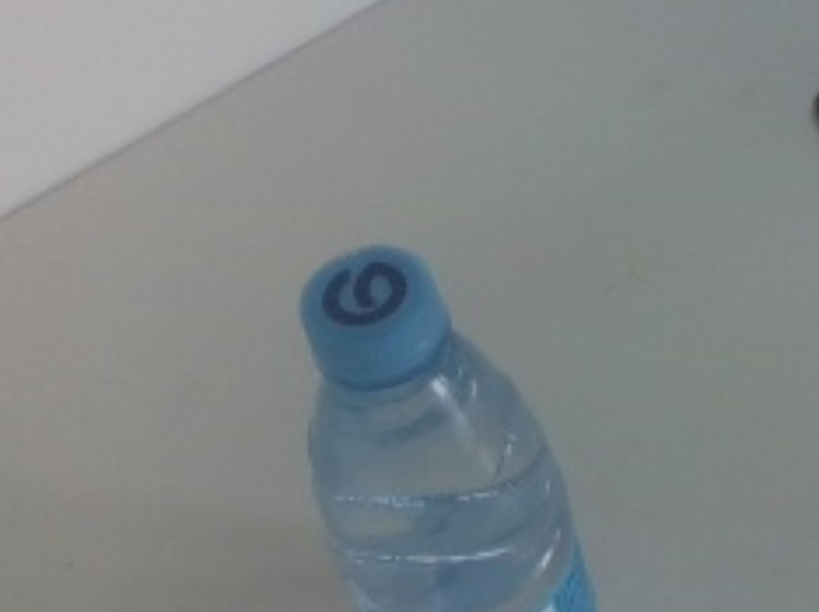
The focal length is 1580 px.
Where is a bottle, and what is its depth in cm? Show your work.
Position in the image: (439, 494)
Opposite edges: (322, 523), (546, 442)
Span in pixels = sqrt((546 - 322)^2 + (523 - 442)^2) = 238 px
Physical span ≈ 5.9 cm
Depth = focal length * physical span / span in pixels = 1580 * 5.9 / 238 = 39.2 cm
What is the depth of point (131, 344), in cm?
59.3
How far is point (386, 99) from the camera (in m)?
0.665
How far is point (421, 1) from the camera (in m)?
0.708
